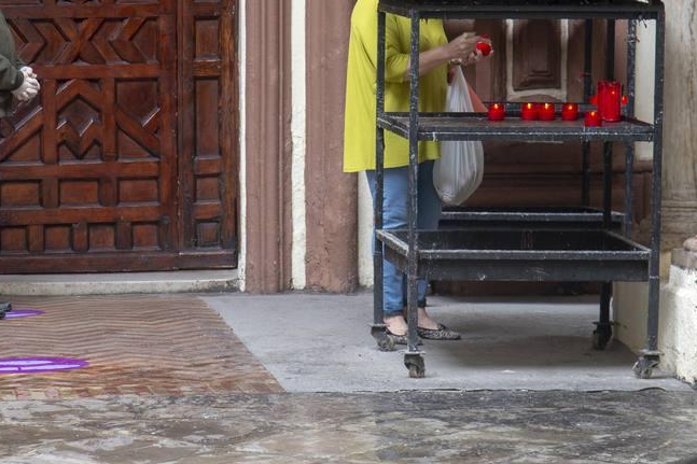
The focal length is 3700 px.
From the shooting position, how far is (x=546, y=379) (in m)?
13.7

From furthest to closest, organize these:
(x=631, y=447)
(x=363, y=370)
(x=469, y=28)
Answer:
(x=469, y=28) > (x=363, y=370) > (x=631, y=447)

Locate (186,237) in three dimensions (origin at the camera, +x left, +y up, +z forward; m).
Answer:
(0.79, -0.03, 18.18)

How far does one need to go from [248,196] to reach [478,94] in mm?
1251

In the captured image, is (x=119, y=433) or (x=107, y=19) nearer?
(x=119, y=433)

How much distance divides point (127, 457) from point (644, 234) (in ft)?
14.4

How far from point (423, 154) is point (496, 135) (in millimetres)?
1437

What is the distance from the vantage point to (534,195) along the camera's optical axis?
17.3 metres

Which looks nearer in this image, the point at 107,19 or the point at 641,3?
the point at 641,3

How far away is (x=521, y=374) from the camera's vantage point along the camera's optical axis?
45.7 ft

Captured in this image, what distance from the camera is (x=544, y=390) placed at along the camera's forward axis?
13409 millimetres

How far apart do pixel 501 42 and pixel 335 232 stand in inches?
47.8

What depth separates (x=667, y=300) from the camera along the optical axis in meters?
14.1

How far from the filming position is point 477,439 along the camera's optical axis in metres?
11.8

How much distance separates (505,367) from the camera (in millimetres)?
14179

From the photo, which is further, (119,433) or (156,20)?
(156,20)

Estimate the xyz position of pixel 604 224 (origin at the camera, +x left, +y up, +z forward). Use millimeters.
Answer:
(-1079, 32, 15604)

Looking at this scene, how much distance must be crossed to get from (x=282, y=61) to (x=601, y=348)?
3063 mm

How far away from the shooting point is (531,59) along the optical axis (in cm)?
1709

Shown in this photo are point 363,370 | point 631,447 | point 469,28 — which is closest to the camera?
point 631,447

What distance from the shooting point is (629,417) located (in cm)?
1258

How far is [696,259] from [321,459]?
9.33ft

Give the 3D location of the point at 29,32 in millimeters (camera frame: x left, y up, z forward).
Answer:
(1530, 956, 17703)
